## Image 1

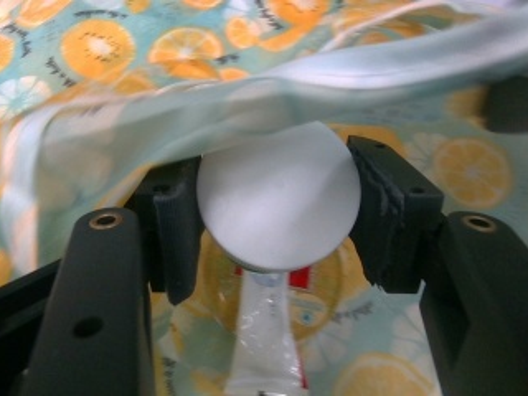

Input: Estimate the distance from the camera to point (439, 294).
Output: 7.6 cm
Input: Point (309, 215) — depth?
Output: 9.2 cm
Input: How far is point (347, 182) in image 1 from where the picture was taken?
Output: 9.7 cm
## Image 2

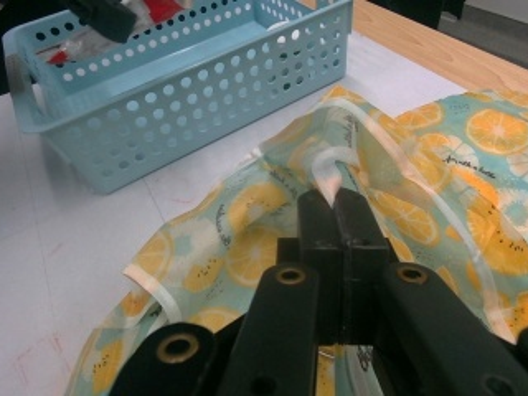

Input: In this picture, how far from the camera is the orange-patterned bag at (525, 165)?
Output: 25.3 cm
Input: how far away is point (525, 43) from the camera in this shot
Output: 139.5 cm
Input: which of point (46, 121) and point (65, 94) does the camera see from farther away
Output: point (65, 94)
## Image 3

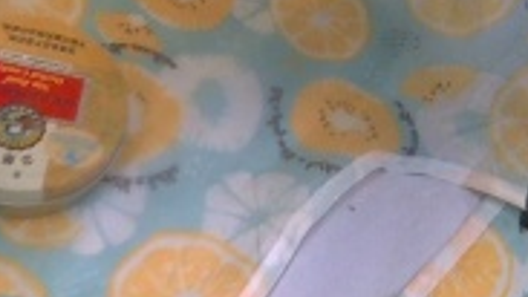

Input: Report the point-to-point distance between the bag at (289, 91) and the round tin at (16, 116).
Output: 11.7 cm
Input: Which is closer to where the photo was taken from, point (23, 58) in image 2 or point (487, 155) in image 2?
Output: point (487, 155) in image 2
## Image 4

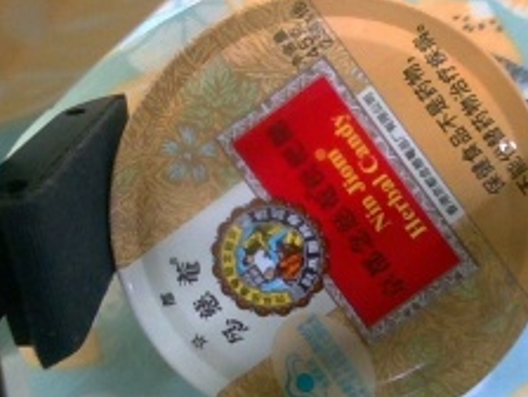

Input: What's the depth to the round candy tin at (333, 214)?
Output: 7.3 cm
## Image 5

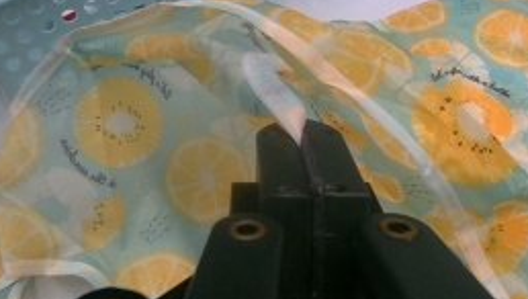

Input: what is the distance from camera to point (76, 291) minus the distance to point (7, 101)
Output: -8.6 cm
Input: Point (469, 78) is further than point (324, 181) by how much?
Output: 19.5 cm
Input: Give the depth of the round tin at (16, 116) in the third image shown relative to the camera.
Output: 19.5 cm
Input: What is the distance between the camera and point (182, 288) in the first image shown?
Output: 8.3 cm
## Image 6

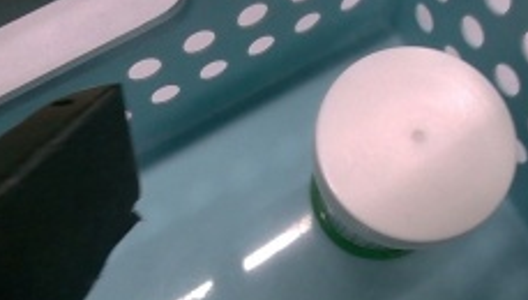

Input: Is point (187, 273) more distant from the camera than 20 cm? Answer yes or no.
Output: no
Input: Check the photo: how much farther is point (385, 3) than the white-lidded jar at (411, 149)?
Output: 5.4 cm
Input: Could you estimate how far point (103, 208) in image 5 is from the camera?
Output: 22.0 cm
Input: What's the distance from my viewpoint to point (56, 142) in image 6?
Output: 7.3 cm
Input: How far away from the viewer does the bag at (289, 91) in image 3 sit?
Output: 26.8 cm
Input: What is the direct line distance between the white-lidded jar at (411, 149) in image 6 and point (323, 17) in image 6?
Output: 6.2 cm
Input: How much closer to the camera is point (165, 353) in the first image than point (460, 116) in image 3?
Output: 10.6 cm
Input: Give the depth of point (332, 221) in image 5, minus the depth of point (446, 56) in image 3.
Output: -21.1 cm
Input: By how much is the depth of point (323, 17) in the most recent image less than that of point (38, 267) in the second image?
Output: 14.5 cm
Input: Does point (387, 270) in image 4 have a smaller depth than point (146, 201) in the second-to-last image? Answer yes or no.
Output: yes
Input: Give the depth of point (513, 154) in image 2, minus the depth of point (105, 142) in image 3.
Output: 5.9 cm
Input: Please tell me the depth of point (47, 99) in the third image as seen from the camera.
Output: 20.2 cm
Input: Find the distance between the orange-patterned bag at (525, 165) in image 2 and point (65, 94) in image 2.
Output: 47.6 cm
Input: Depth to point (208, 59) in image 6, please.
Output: 13.6 cm
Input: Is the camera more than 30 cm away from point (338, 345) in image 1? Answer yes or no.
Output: no
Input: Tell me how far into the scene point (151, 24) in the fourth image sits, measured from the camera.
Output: 13.0 cm
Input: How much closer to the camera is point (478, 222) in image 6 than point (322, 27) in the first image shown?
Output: 15.8 cm
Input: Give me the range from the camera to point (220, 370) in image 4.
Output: 7.4 cm
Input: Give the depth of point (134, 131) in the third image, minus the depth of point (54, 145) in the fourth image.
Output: 15.4 cm
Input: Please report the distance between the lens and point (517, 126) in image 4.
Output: 7.1 cm
